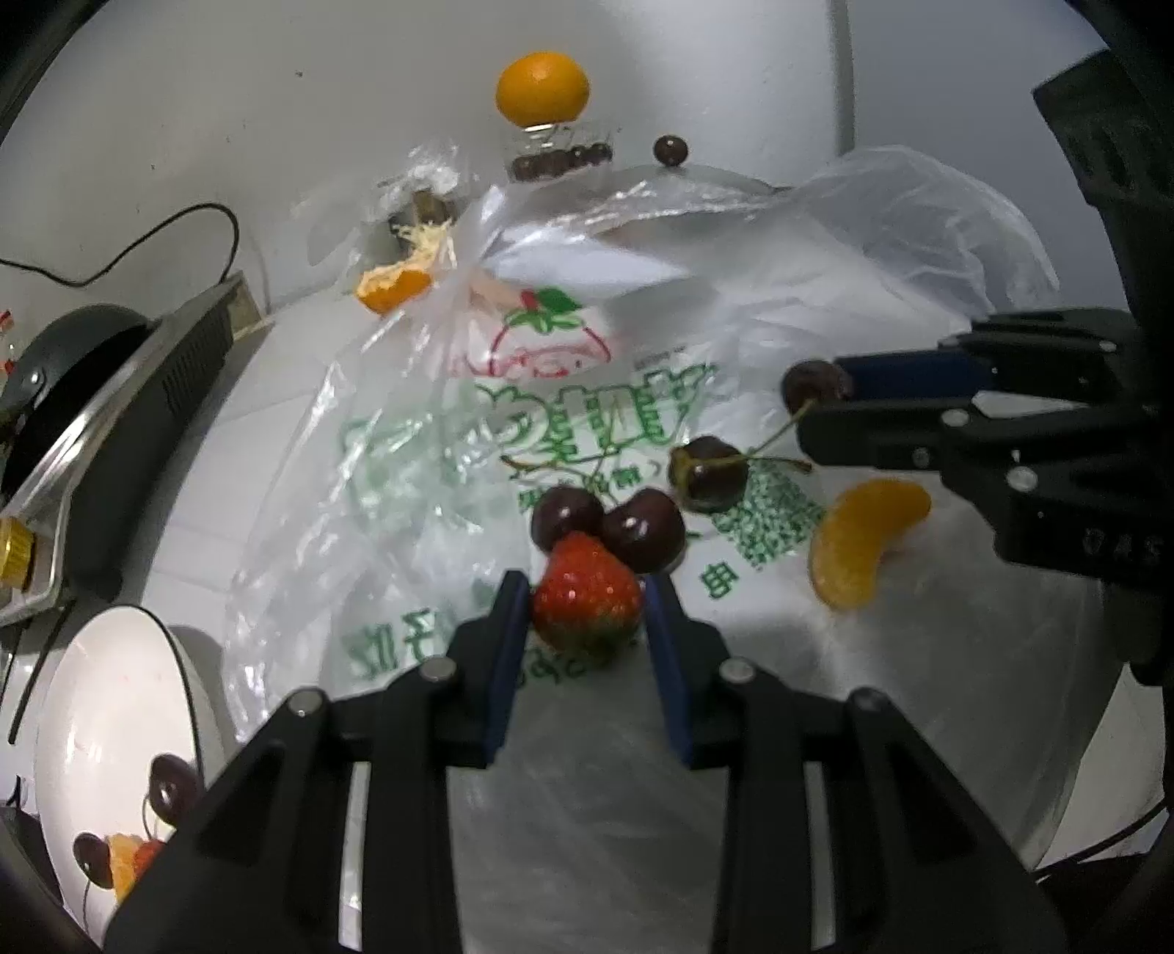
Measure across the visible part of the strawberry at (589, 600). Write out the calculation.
Actual size ≈ 3.0 cm
Edge pixels: (566, 653), (610, 553)
Size in the image = √((610 − 566)² + (653 − 553)²) = 109 px
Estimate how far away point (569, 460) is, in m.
0.19
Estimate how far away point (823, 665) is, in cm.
11.6
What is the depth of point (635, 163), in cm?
52.2
